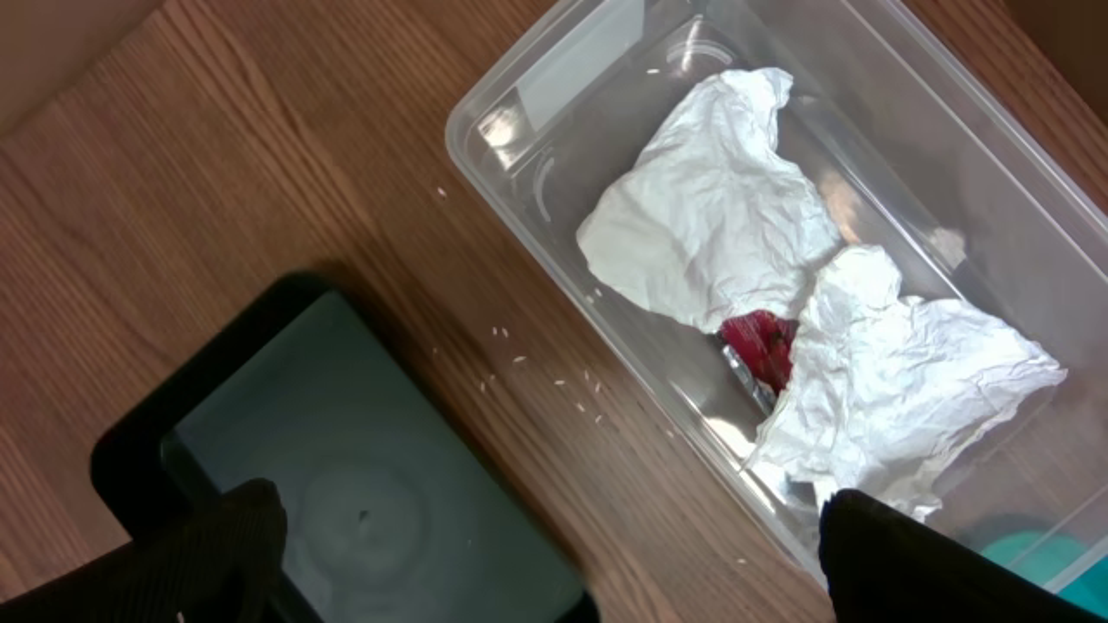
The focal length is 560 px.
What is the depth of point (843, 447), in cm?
30.9
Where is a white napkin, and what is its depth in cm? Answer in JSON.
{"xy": [710, 239], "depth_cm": 30.5}
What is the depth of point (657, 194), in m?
0.308
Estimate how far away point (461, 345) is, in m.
0.352
